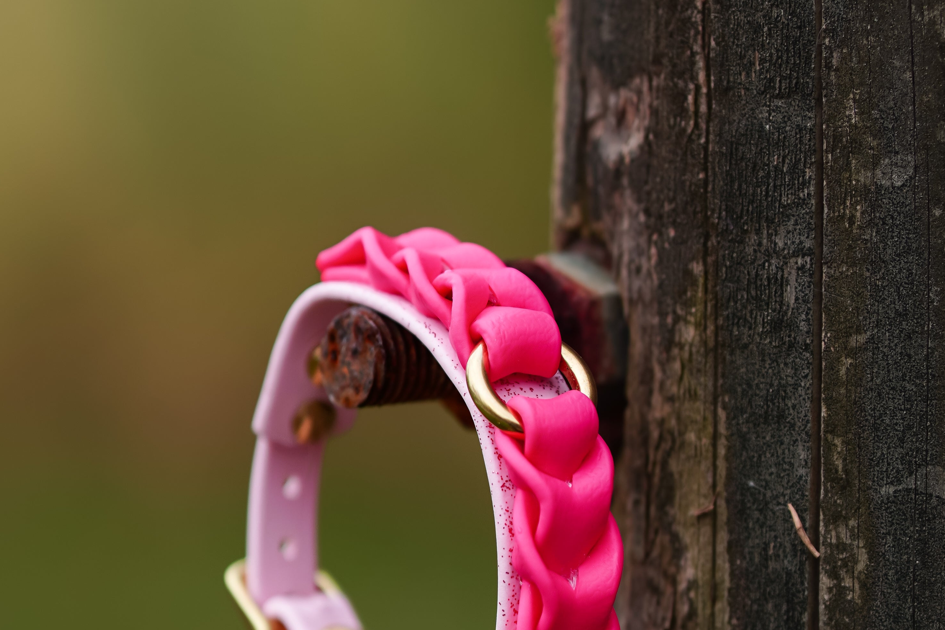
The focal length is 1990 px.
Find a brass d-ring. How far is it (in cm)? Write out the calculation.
Location: (499, 405)
Opposite edges: (470, 393), (590, 376)
Span in the image = √((590 - 470)² + (393 - 376)²) = 121 px
Actual span ≈ 2.0 cm
Depth = focal length · actual span / span in the image = 1990 · 2.0 / 121 = 32.9 cm
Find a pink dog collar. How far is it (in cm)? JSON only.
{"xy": [526, 517], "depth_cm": 32.3}
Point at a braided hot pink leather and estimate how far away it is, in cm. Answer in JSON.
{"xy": [530, 468], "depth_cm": 32.0}
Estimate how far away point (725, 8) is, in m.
0.340
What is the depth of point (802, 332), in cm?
33.3
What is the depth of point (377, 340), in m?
0.358
